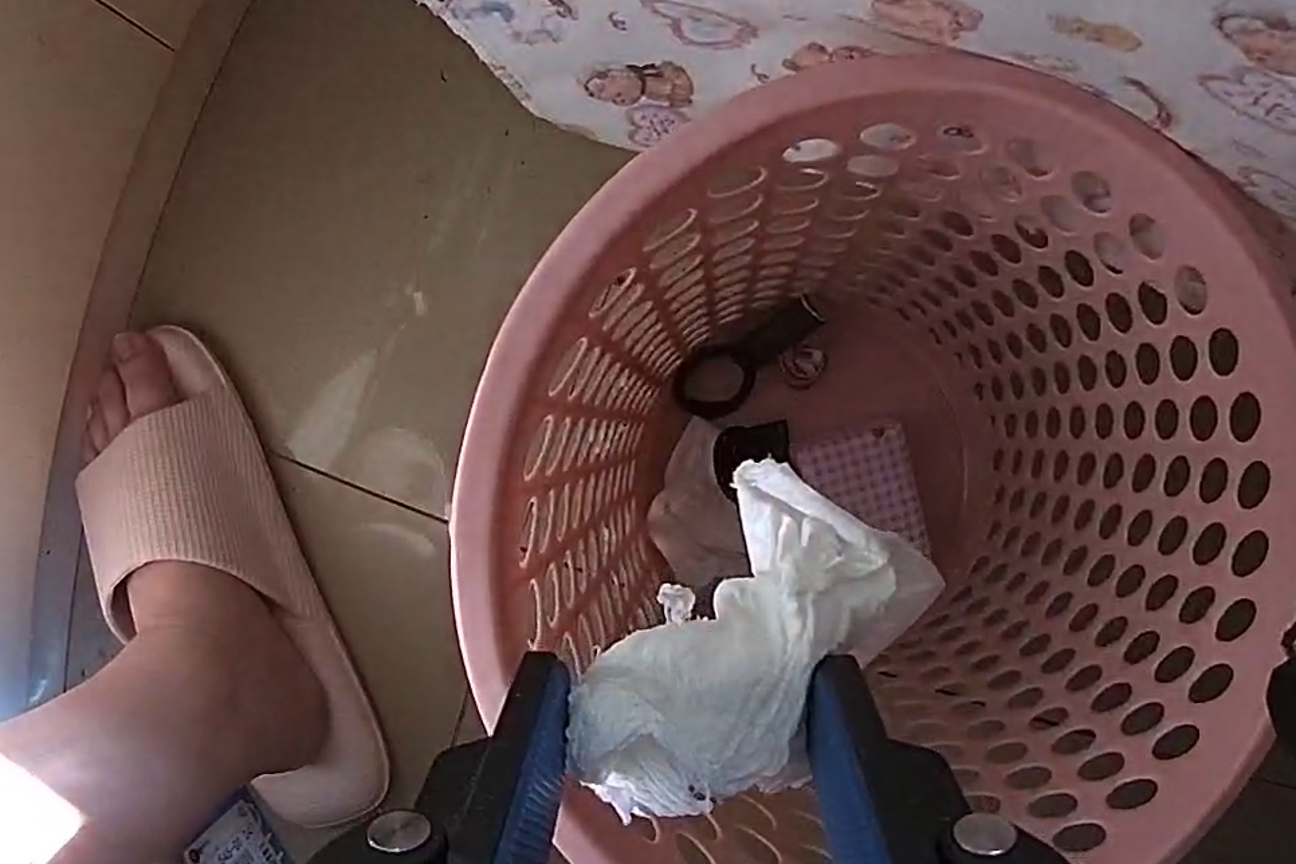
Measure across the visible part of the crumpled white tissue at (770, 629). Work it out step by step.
True span ≈ 5.8 cm
Edge pixels: (622, 816), (857, 520)
Span in pixels = √((857 - 622)² + (816 - 520)²) = 378 px
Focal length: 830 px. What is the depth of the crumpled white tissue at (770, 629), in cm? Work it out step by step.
Depth = focal length × true span / span in pixels = 830 × 5.8 / 378 = 12.7 cm
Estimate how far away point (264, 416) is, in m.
0.391
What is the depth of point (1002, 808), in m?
0.250
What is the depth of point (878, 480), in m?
0.374
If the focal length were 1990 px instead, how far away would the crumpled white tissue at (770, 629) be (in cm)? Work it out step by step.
Depth = focal length × true span / span in pixels = 1990 × 5.8 / 378 = 30.5 cm
